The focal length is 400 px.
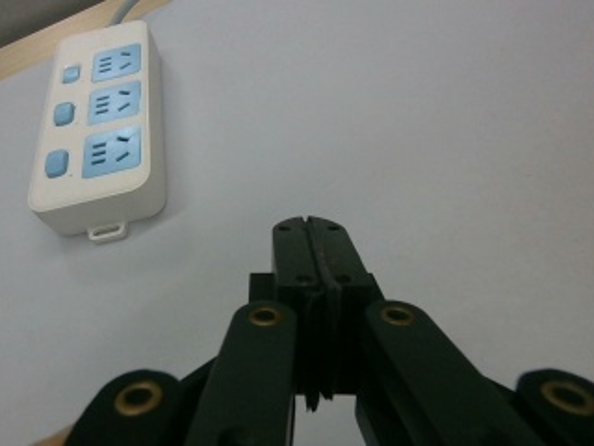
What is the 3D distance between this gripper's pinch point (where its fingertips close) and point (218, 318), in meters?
0.105

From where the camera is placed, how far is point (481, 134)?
25.3 cm

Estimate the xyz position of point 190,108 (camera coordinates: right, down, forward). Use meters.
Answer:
(-0.077, -0.082, 0.284)

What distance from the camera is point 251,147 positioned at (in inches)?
10.26

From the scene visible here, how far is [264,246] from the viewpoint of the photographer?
0.222m

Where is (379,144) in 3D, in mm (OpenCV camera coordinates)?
(51, -49, 255)

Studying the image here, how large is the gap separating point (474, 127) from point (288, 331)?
9.15 inches

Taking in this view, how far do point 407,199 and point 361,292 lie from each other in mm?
160

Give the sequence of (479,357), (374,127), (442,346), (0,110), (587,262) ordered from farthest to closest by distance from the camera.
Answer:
(0,110) > (374,127) > (587,262) > (479,357) > (442,346)

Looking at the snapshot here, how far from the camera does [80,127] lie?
23.7cm

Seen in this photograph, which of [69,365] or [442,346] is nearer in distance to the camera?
[442,346]

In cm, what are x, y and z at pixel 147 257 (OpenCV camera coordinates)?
(-8.4, 1.9, 22.3)

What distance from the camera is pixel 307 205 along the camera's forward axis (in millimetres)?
234

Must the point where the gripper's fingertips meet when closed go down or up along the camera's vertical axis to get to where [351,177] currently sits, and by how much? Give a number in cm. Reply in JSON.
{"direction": "up", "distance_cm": 3.5}

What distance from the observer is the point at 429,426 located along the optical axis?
0.051 m

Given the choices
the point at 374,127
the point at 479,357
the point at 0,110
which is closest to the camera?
the point at 479,357

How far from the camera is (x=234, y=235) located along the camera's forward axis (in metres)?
0.227

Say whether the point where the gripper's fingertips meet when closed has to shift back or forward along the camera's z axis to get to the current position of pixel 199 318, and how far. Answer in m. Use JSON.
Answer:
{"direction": "forward", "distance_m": 0.088}

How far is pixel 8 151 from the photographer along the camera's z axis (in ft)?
0.900

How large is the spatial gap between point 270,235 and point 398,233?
70 millimetres

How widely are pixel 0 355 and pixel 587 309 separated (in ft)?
0.945

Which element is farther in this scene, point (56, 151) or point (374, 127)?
point (374, 127)

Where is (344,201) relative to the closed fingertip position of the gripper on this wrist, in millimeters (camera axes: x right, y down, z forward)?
(24, -20, 120)

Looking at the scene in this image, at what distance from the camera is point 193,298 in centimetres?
20.8

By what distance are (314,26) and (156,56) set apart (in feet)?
0.418

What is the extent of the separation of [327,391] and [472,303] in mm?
141

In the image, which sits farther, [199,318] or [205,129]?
[205,129]
